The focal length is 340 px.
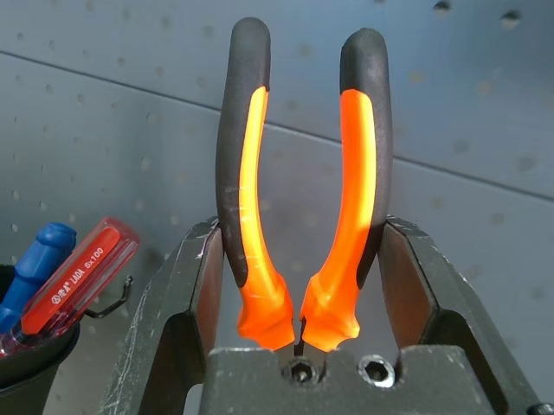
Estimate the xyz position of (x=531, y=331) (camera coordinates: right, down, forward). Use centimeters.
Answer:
(11.0, 5.4, 14.4)

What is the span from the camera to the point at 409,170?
5.93 inches

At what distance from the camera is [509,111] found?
135 millimetres

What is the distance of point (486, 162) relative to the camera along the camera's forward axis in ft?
0.46

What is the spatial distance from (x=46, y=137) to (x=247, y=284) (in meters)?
0.18

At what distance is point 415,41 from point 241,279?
0.12 meters

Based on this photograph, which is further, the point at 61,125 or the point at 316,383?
the point at 61,125

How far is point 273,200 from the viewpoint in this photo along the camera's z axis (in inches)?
6.81

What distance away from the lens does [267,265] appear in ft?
0.39

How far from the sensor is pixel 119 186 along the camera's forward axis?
20.2 centimetres

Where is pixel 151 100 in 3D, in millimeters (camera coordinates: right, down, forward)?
(-66, -57, 186)

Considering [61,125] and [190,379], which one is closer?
[190,379]

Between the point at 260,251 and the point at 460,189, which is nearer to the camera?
the point at 260,251

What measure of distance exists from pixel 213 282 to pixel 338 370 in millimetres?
54

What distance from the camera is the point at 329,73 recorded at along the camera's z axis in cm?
15.5

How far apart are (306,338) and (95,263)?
106 millimetres

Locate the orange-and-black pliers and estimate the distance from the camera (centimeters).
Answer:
(247, 173), 11.4 centimeters

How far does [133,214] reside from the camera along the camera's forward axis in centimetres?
20.2
